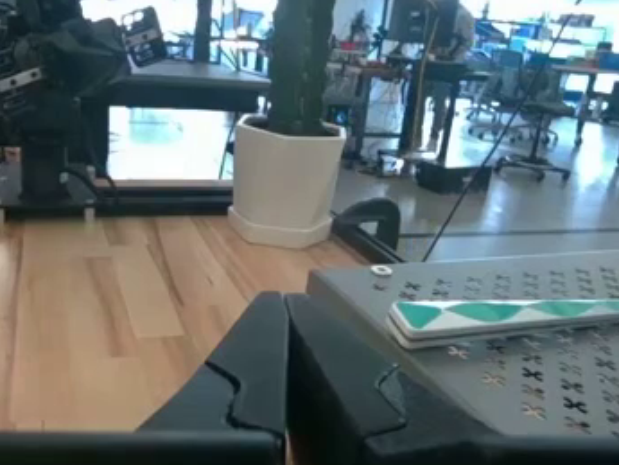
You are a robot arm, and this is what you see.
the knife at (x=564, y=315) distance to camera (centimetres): 22
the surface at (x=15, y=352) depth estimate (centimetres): 42
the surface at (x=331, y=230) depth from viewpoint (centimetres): 75
